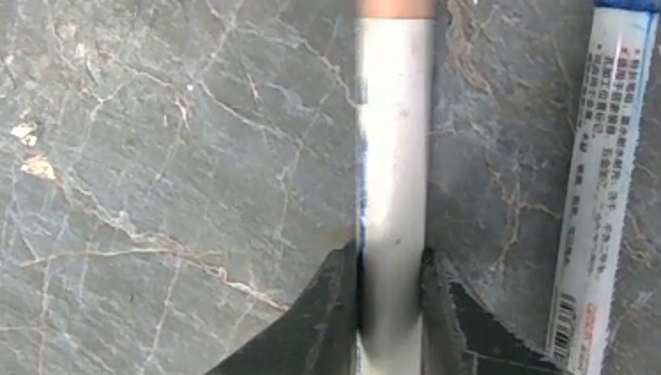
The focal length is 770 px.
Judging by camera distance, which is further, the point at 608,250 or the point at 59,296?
the point at 59,296

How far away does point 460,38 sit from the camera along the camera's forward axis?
0.461ft

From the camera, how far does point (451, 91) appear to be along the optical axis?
0.143 metres

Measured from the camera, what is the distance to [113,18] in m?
0.147

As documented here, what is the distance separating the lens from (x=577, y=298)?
0.140m

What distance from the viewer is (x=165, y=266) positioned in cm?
15.8

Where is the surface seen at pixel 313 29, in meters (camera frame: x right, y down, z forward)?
(-0.003, -0.030, 0.143)

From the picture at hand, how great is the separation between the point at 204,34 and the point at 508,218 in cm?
6.8

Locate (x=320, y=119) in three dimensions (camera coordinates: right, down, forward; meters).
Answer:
(-0.001, -0.013, 0.147)

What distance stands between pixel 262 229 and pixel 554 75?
0.064m

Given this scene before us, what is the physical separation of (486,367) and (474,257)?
64 millimetres

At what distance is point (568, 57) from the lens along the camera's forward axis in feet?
0.457

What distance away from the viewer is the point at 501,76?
0.464 ft

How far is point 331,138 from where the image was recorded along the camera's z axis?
0.486ft

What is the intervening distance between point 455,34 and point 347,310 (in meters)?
0.058

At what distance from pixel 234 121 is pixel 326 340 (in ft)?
0.207

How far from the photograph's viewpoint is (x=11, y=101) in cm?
15.3

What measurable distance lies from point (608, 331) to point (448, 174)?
0.047m

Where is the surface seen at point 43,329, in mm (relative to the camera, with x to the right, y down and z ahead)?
(-59, 30, 165)

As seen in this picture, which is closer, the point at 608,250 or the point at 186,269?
the point at 608,250

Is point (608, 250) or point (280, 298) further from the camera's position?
point (280, 298)
